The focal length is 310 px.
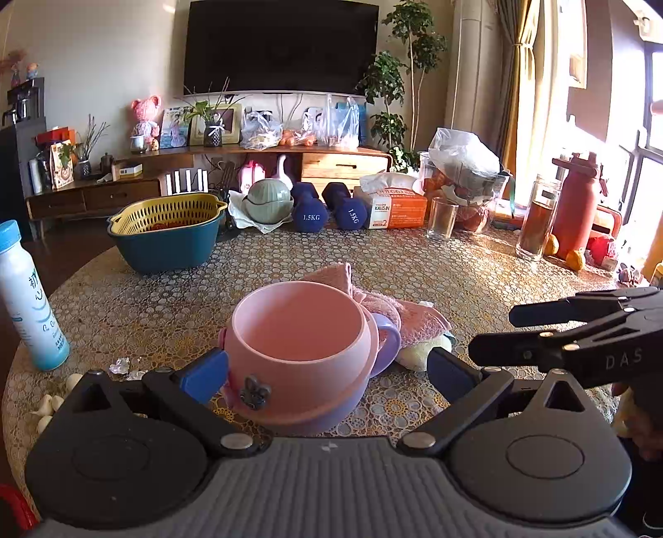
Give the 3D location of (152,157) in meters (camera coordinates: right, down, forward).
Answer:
(-1.078, -0.730, 1.579)

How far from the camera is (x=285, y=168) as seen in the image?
1757mm

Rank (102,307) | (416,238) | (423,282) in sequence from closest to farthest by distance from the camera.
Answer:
1. (102,307)
2. (423,282)
3. (416,238)

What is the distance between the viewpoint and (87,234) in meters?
1.524

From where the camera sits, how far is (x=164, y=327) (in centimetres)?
31.4

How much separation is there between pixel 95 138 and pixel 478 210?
7.902ft

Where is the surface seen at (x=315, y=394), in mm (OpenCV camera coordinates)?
(-7, 65, 161)

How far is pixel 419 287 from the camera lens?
42.7cm

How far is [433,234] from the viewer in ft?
1.949

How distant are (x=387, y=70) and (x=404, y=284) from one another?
5.352 ft

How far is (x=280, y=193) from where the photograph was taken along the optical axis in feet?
1.864

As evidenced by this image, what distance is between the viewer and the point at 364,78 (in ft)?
5.155

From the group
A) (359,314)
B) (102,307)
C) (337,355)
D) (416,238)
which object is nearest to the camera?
(337,355)

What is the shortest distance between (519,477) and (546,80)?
211.6cm

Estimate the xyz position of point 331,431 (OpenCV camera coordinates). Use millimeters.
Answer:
(2, 124, 226)

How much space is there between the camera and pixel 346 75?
64.24 inches

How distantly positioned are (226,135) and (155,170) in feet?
1.649

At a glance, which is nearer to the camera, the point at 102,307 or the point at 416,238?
the point at 102,307

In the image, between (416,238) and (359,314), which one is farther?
(416,238)

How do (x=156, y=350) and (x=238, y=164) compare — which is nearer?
(x=156, y=350)

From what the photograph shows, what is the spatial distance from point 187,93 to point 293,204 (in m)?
1.593

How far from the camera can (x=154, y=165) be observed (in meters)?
1.629

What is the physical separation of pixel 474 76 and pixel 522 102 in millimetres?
337
